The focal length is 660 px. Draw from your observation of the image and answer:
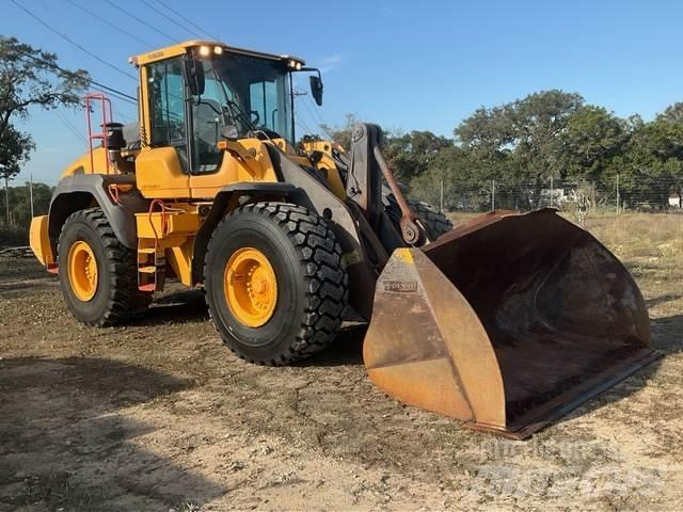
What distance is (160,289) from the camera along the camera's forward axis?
6.93m

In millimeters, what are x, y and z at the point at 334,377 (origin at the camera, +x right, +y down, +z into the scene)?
(-54, 946, 5176)

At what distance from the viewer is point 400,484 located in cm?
327

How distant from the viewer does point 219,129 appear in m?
6.54

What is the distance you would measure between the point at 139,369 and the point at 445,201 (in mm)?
25218

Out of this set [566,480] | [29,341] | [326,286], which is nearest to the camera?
[566,480]

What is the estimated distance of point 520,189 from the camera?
29.0 metres

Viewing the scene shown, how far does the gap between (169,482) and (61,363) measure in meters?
2.99

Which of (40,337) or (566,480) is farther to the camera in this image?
(40,337)

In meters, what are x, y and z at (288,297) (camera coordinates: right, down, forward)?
(-0.41, 0.32, 5.11)

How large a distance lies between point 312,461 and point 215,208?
3.00 meters

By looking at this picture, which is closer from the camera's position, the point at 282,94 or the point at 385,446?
the point at 385,446

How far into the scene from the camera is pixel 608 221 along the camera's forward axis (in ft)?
70.1

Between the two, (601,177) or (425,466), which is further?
(601,177)

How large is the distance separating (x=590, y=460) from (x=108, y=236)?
5.49 meters

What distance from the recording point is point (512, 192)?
1152 inches

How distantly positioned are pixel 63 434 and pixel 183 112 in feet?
12.1

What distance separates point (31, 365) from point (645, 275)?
8981 mm

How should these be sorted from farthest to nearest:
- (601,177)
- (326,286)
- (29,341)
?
1. (601,177)
2. (29,341)
3. (326,286)

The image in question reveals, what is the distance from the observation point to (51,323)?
7730 millimetres

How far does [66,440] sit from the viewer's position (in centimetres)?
399

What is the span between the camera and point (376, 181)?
5.81 m

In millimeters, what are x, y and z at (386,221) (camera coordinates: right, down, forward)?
(400, -306, 5844)
